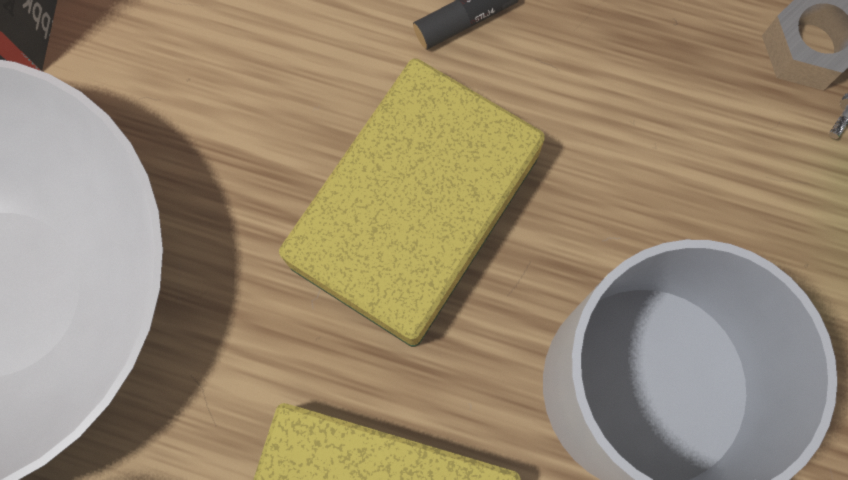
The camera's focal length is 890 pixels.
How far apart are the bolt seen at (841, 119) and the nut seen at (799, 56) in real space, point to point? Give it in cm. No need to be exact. About 4 cm
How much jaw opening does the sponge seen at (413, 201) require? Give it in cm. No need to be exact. About 7 cm
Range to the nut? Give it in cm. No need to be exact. About 40 cm
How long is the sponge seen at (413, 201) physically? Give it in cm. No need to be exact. About 11 cm
